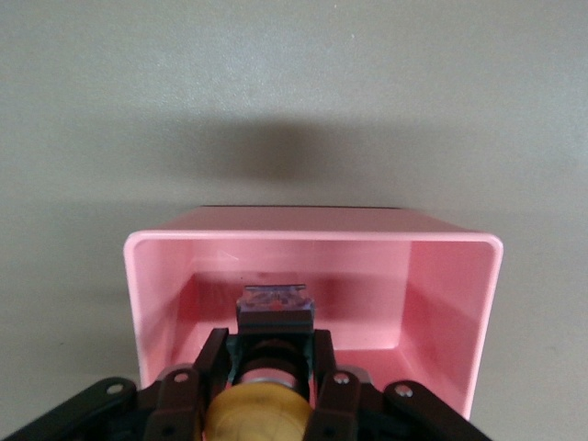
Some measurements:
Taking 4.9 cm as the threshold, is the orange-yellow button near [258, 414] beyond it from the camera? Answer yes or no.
Yes.

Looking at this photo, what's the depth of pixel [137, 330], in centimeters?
13.7 cm.

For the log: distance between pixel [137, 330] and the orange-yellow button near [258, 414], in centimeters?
6.3 cm.

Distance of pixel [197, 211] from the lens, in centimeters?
18.6 cm.

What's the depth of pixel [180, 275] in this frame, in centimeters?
18.4 cm.

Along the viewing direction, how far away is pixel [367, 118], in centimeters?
19.6 cm.

